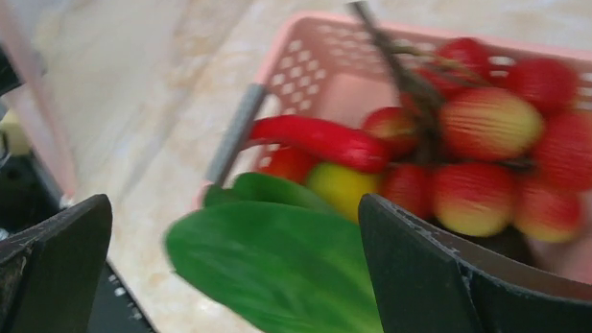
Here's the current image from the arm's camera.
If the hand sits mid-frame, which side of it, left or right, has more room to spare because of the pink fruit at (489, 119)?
left
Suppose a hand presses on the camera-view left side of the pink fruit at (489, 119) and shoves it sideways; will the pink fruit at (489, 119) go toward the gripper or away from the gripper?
away from the gripper
